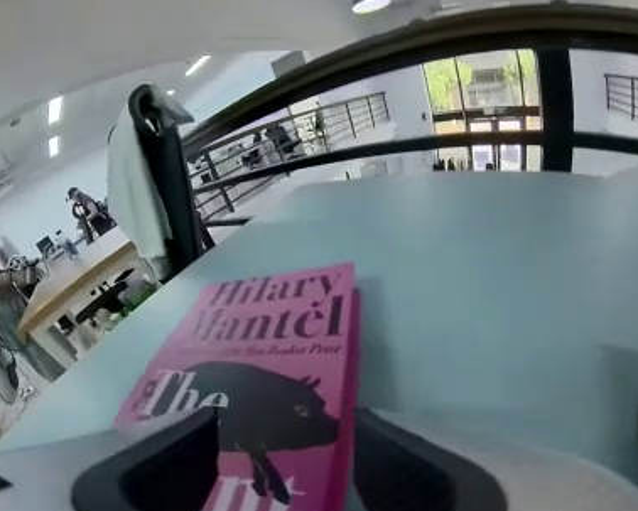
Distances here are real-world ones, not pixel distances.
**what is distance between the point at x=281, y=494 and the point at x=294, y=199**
Approximately 508 mm.

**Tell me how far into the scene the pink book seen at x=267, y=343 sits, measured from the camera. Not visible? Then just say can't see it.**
Approximately 159 mm.

